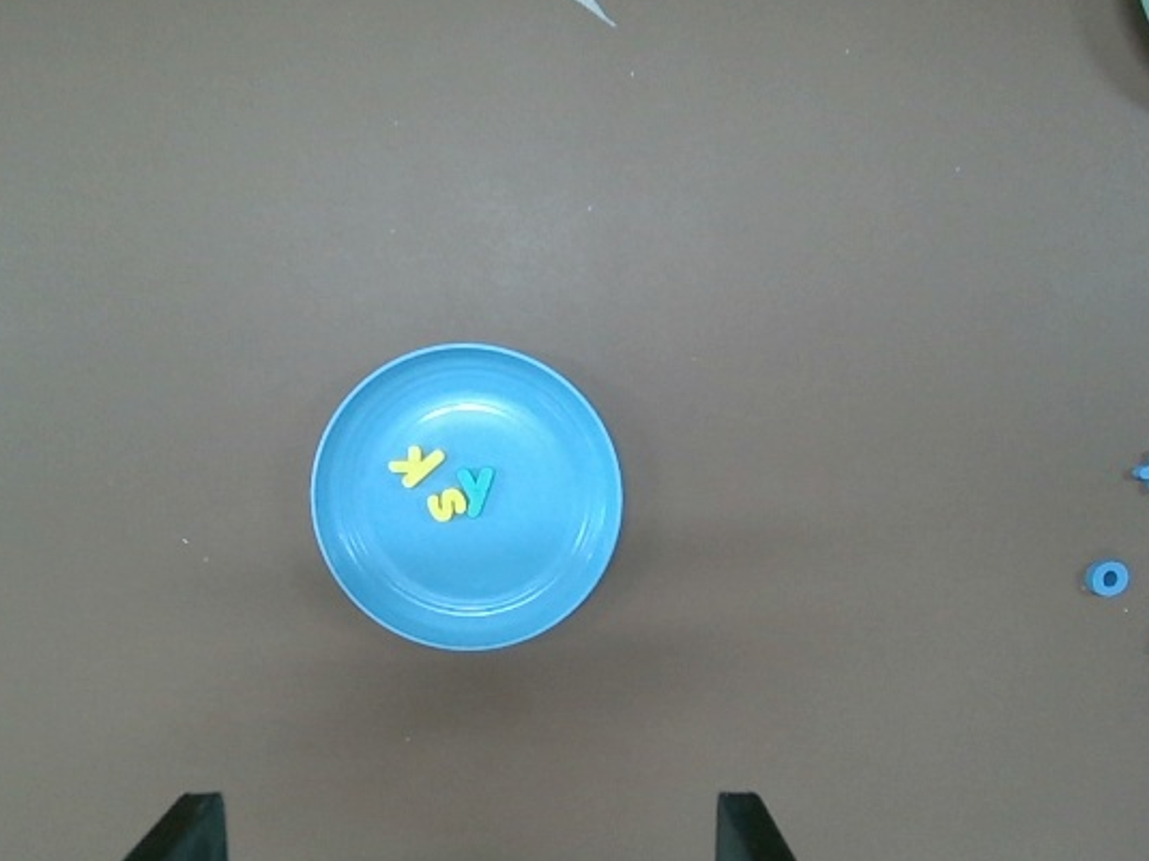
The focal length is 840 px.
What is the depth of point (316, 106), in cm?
51.6
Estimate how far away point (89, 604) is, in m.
0.561
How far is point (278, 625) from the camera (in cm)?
56.5
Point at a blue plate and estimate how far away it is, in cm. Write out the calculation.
Location: (464, 486)
Opposite edges: (312, 497), (621, 497)
Size in pixels = 621 - 312 = 309 px
True size ≈ 19.6 cm
Distance from the camera = focal length × true size / size in pixels = 840 × 19.6 / 309 = 53.3 cm
